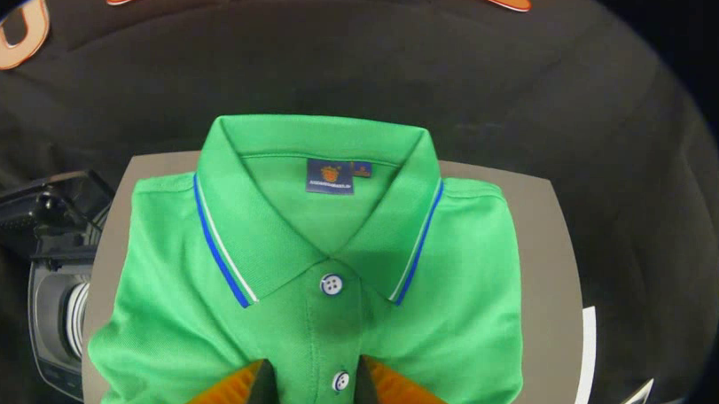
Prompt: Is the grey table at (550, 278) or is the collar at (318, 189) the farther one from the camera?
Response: That would be the grey table.

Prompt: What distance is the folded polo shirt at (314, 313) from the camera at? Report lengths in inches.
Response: Approximately 5 inches.

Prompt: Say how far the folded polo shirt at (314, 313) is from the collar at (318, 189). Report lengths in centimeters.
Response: Around 9 centimeters.

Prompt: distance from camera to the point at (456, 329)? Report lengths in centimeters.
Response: Roughly 15 centimeters from the viewpoint.

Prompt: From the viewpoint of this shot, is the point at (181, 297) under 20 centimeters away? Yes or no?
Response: yes

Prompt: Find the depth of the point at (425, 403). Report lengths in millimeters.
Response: I'd estimate 83 millimeters.

